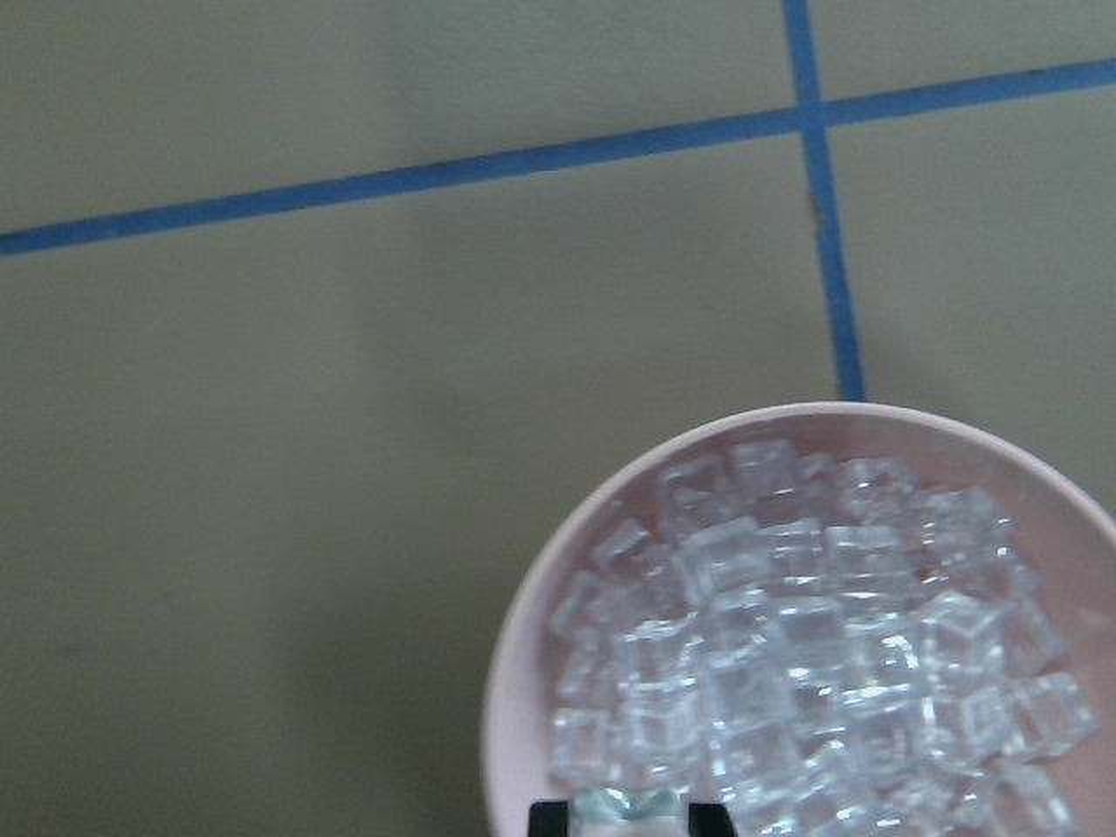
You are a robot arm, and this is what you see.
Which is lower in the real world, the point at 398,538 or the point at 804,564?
the point at 398,538
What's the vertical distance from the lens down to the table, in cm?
approximately 32.8 centimetres
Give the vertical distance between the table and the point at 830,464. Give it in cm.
approximately 4.9 centimetres
